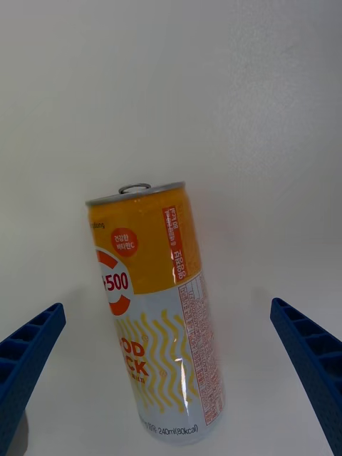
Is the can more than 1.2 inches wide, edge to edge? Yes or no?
yes
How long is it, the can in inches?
5.6
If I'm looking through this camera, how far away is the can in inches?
4.9
